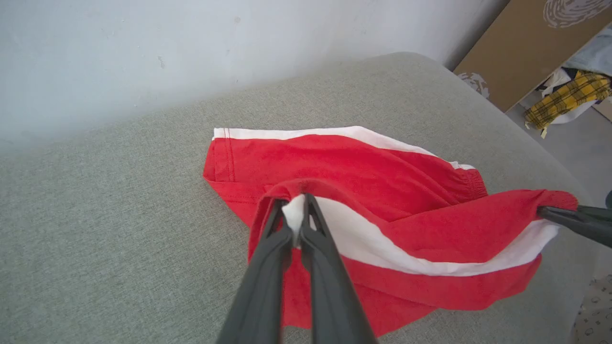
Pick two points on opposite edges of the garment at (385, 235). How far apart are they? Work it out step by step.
True span: about 31.5 cm
Opposite edges: (205, 179), (528, 281)
Span in pixels = sqrt((528 - 205)^2 + (281 - 179)^2) = 339 px
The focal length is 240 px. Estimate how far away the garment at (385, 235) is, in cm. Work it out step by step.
Depth = focal length * true span / span in pixels = 240 * 31.5 / 339 = 22.3 cm
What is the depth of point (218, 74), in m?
0.414
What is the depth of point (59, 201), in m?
0.206
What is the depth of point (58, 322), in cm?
15.4
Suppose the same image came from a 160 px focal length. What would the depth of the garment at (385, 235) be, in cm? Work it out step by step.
Depth = focal length * true span / span in pixels = 160 * 31.5 / 339 = 14.9 cm
